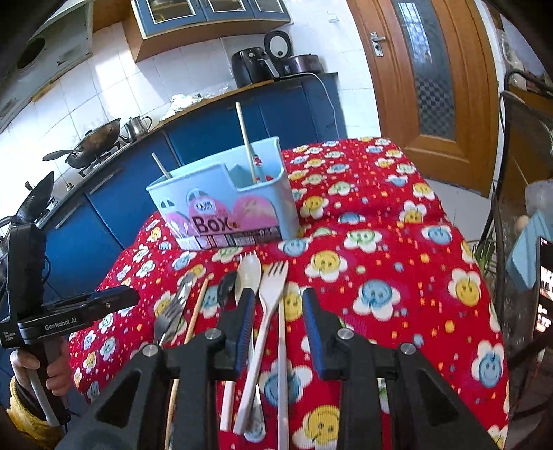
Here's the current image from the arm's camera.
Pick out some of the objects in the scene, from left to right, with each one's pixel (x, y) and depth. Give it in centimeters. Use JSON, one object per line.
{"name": "silver metal kettle", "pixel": [136, 128], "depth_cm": 83.4}
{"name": "silver metal fork", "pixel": [162, 323], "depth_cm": 19.1}
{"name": "light blue plastic box", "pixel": [214, 201], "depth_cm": 23.3}
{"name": "black spoon", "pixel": [225, 287], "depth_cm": 19.8}
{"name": "black air fryer", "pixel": [249, 66], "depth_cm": 93.2}
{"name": "white plastic fork", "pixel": [271, 287], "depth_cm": 18.9}
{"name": "wooden chopstick", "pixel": [284, 397], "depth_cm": 11.6}

